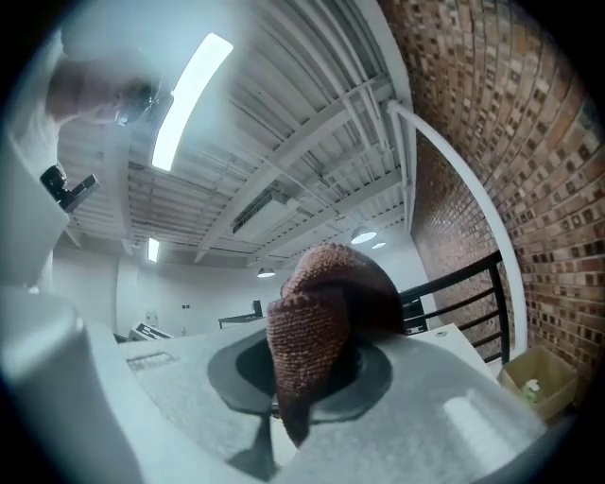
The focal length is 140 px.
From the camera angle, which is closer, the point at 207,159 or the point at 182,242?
the point at 207,159

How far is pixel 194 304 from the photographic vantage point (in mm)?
3320

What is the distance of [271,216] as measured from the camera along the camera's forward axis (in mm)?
2603

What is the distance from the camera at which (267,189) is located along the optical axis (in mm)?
2326

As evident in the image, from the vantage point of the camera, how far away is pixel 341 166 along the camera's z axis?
1928 millimetres

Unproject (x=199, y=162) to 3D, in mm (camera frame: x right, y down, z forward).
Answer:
(-1399, -1097, 1516)

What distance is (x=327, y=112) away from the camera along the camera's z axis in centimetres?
122.8

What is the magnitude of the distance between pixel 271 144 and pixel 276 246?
9.729 ft

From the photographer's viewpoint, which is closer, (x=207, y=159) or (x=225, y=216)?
(x=207, y=159)

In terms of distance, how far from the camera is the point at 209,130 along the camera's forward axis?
3.941 ft

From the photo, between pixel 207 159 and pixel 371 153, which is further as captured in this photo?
pixel 371 153

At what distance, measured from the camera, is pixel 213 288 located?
3927 millimetres

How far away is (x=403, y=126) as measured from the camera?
117.2 cm

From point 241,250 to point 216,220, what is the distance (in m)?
1.929

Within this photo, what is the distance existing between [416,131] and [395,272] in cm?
526.3

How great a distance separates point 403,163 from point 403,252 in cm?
444.8

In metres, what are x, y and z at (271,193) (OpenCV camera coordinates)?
(-0.533, -0.829, 2.244)

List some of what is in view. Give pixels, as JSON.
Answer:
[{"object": "rust-brown knitted cloth", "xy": [316, 317]}]
